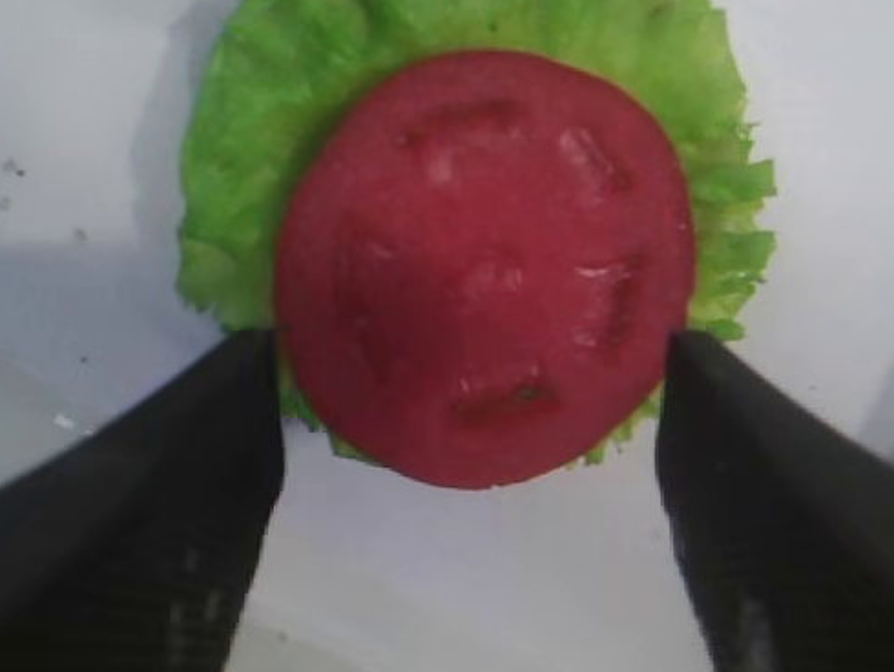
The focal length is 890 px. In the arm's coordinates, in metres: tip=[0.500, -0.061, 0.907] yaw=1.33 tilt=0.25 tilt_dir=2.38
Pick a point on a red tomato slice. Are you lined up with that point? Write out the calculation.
Red tomato slice: pixel (482, 271)
Going straight down, the gripper lands at: (448, 323)
Offset right in the picture ≈ 0.006 m
Offset up in the picture ≈ 0.009 m
Picture right, in the arm's axes = (cos(yaw), sin(yaw)) = (cos(1.33), sin(1.33)) = (0.238, 0.971)
Picture up, in the arm's axes = (-sin(yaw), cos(yaw)) = (-0.971, 0.238)
Move = offset right × picture right + offset up × picture up = 0.006 × (0.238, 0.971) + 0.009 × (-0.971, 0.238) = (-0.007, 0.008) m
Target = tip + move = (0.500, -0.061) + (-0.007, 0.008) = (0.493, -0.053) m
Distance to move = √((-0.007)² + 0.008²) = 0.011 m
Lined up (within 0.02 m)? 0.011 < 0.02, so yes
